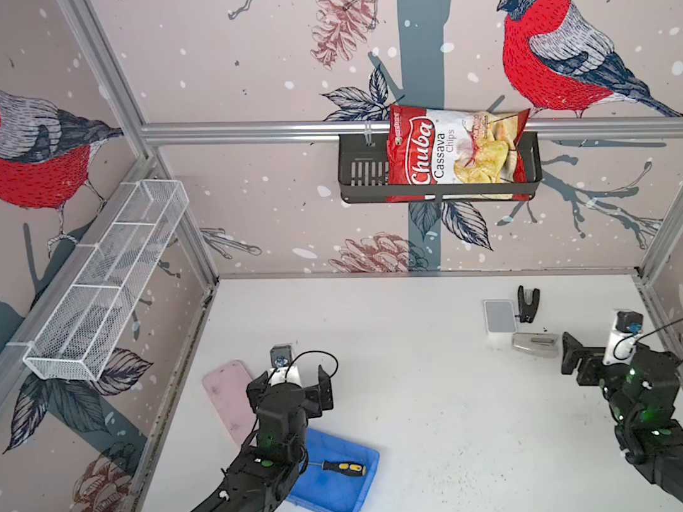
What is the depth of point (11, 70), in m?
0.672
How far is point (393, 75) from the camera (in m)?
0.896
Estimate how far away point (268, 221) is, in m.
1.146
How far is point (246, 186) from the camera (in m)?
1.072
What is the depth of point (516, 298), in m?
1.182
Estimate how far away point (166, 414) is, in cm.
103.0
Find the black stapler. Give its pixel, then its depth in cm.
(526, 310), 113.1 cm
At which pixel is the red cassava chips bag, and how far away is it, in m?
(427, 145), 0.892 m
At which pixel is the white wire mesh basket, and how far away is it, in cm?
(108, 272), 80.9 cm
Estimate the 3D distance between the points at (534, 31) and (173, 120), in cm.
73.5
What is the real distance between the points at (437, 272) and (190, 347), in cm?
67.1
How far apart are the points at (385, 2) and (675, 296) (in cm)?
95.5
